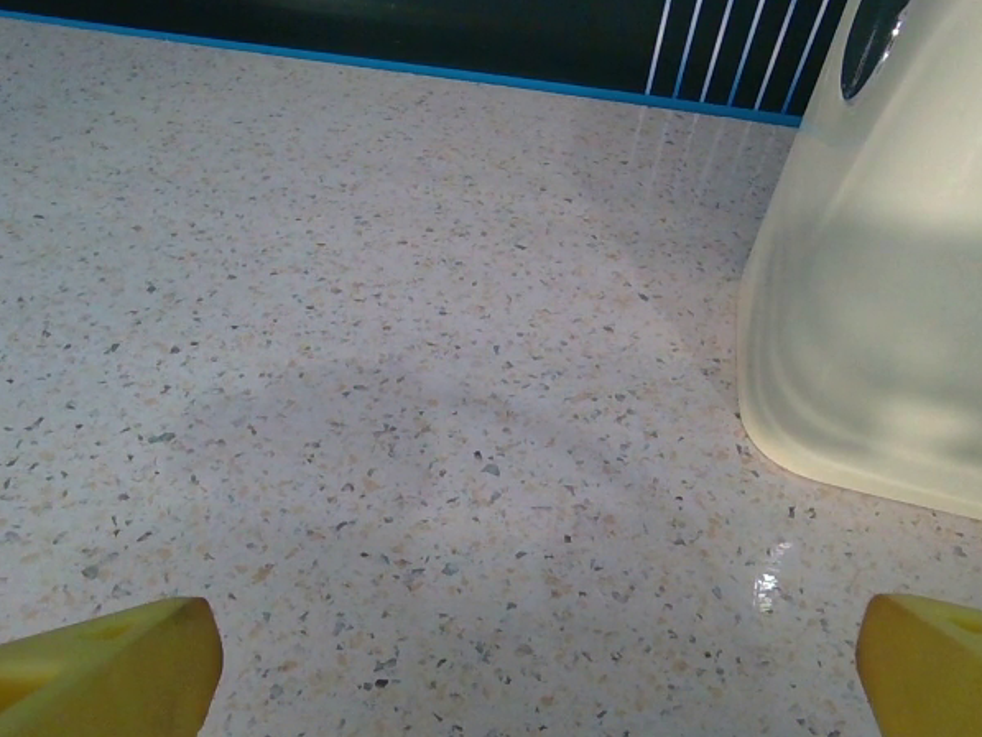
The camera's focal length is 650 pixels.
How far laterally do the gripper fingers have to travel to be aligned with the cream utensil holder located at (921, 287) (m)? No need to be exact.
0.09 meters right

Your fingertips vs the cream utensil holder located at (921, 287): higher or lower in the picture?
lower

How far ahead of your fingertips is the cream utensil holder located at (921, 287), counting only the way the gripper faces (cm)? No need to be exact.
about 8 centimeters

